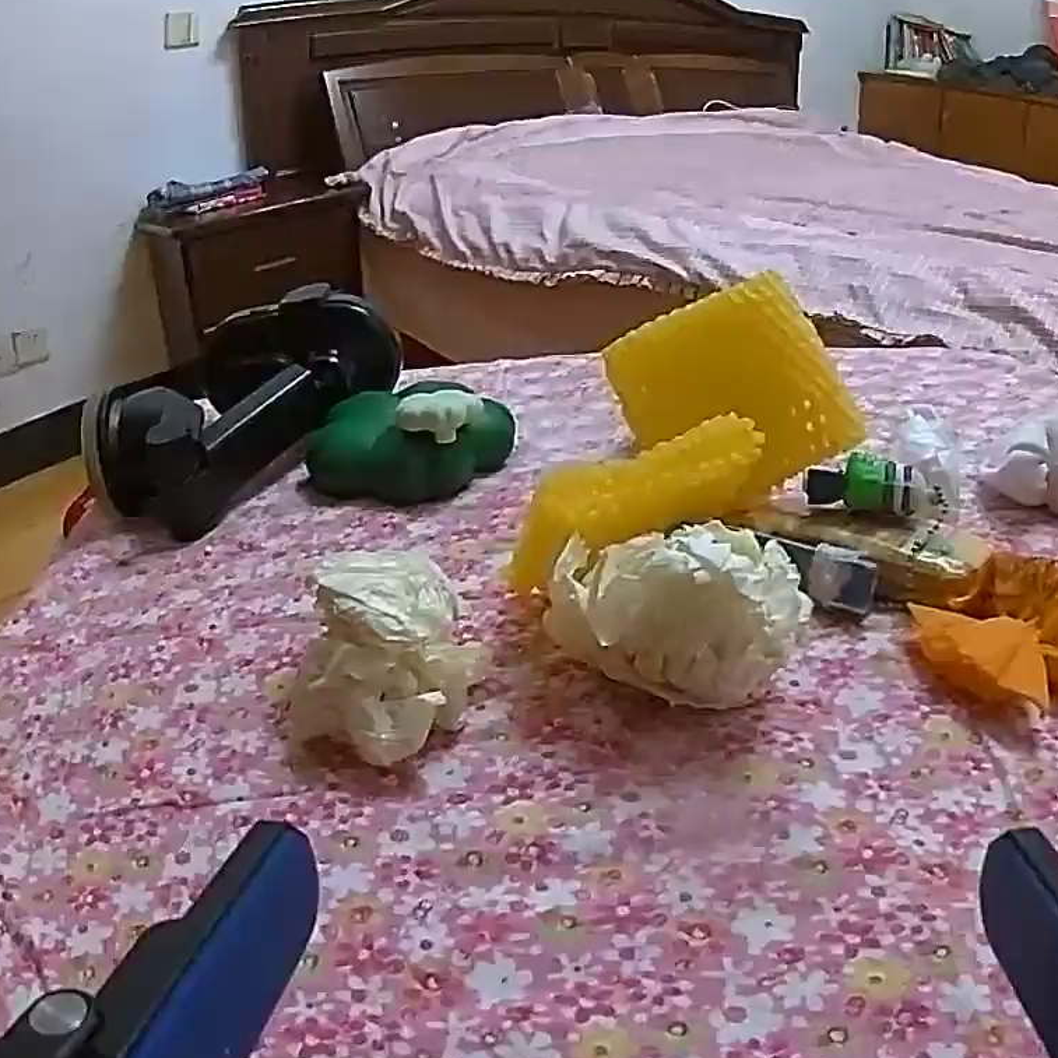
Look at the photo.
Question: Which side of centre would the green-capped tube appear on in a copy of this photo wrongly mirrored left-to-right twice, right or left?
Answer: right

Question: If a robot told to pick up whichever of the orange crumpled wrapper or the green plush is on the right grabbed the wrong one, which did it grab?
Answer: the green plush

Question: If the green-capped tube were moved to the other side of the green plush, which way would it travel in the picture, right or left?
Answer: left

